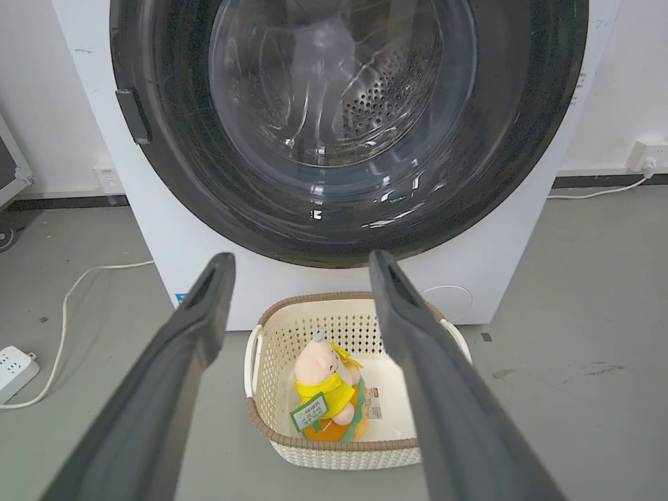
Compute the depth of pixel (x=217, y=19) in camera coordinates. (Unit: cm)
35.1 centimetres
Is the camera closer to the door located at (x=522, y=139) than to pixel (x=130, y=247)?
Yes
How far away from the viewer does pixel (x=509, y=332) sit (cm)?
71.1 centimetres
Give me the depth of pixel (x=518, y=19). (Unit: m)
0.326 metres
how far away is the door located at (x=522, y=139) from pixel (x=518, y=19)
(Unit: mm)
122 millimetres
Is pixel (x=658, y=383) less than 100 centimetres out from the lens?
Yes
